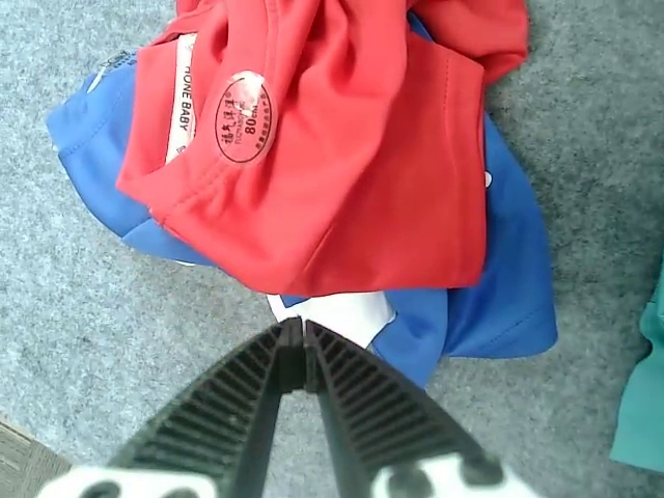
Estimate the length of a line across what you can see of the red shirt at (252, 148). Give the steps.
Physical size ≈ 15.3 cm
Endpoints: (128, 148), (482, 148)
Size in the image = 482 - 128 = 354 px
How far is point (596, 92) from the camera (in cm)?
24.9
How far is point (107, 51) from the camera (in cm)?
29.8
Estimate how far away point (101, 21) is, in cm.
29.8
